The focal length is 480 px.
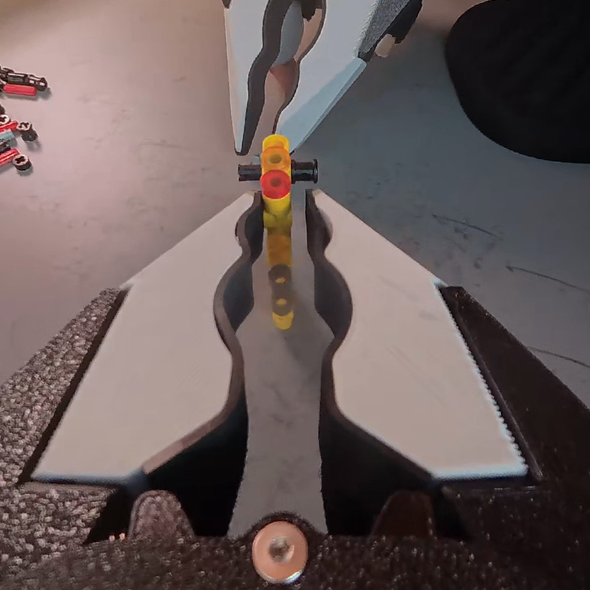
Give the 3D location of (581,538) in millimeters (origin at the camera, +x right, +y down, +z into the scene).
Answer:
(34, 28, 61)

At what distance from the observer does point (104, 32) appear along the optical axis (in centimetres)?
27.7

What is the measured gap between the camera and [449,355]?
0.274 ft

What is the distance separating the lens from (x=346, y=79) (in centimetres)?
19.8

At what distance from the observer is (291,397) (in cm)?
19.1

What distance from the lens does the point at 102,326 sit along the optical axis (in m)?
0.088

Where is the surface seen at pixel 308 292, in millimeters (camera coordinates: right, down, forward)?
(6, -2, 210)

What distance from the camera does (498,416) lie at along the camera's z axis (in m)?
0.074

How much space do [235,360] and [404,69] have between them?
25.7 centimetres

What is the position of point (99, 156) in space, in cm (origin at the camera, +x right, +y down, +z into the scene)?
(-9.8, -7.1, 23.6)

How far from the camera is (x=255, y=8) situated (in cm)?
19.9

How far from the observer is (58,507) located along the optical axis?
63 millimetres

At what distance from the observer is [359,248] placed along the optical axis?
10.8cm
